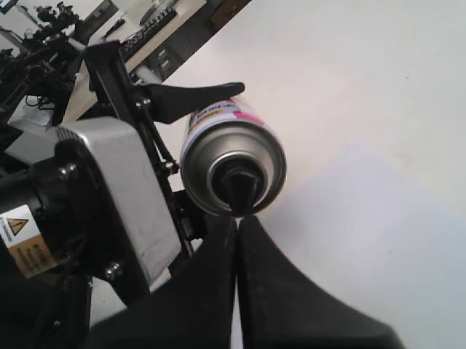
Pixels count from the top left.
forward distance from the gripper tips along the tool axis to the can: 5.8 cm
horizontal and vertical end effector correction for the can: 0.0 cm left, then 1.3 cm up
